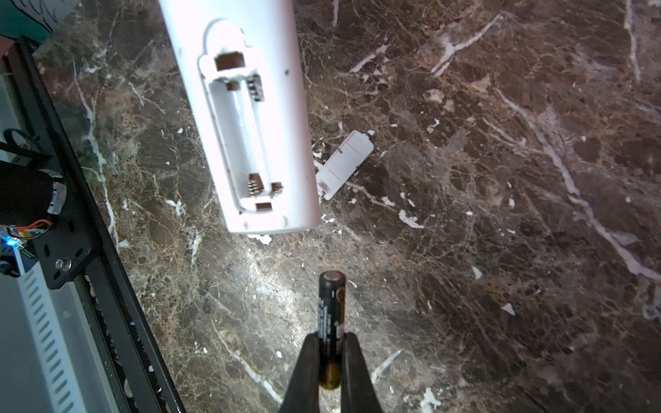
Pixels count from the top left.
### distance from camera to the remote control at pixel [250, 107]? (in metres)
0.100 m.

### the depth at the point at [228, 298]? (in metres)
0.211 m.

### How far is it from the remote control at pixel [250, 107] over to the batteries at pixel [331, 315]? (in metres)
0.086 m.

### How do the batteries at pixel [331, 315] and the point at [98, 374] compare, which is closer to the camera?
The batteries at pixel [331, 315].

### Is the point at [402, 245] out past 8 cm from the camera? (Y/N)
Y.

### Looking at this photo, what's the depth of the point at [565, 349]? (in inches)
5.9 in.

